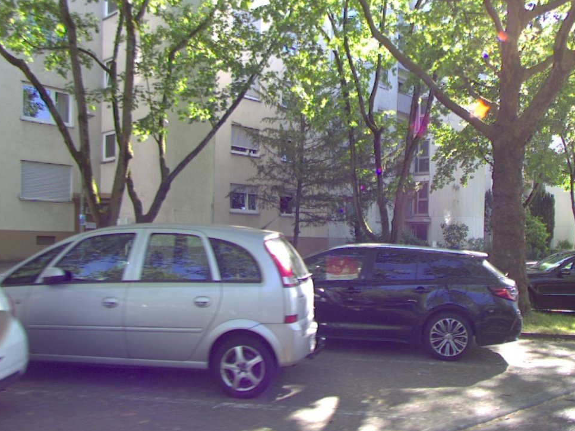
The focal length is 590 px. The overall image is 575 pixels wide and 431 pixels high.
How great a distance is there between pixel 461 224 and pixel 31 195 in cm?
2597

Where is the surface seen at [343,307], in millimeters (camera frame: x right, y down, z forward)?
(751, 1197, 7916)

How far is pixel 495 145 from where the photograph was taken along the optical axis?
10.7 meters

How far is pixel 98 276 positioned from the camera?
20.1 ft

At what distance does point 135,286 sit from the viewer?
5693 mm

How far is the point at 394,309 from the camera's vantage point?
766cm

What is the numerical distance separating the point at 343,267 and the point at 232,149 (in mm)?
21282

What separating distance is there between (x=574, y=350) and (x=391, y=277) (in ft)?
9.82

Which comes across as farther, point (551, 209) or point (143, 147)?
point (551, 209)

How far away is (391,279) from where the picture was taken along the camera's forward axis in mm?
7658

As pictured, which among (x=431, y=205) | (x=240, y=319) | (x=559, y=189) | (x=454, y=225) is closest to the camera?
(x=240, y=319)

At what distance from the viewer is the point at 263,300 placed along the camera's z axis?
559 cm

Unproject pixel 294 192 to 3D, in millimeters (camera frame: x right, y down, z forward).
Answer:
(391, -1187, 31884)

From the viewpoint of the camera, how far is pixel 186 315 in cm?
559

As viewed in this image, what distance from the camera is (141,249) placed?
5.82 metres

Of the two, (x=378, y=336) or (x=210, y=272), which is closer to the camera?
(x=210, y=272)

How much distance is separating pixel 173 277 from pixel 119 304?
0.78 m

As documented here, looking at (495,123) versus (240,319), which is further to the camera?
(495,123)

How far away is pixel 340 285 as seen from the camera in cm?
783

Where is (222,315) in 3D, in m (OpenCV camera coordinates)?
(-0.62, 0.92, 5.57)

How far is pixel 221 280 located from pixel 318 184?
23297mm

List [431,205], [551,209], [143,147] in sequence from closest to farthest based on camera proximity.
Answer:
1. [143,147]
2. [431,205]
3. [551,209]

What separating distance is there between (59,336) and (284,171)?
25578mm
